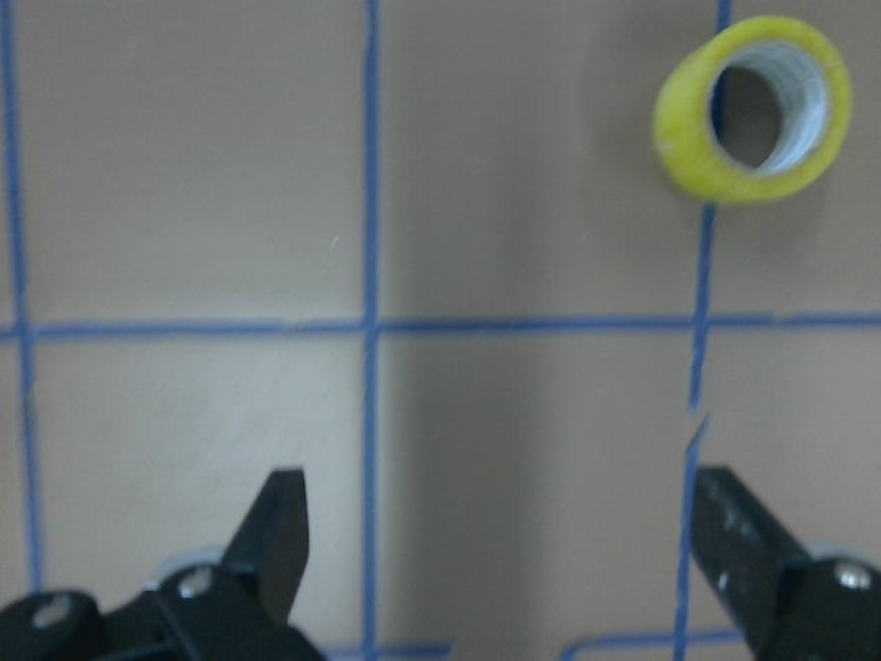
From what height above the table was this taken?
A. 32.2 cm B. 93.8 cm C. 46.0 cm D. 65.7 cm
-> C.
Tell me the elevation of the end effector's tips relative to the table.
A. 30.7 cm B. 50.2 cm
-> A.
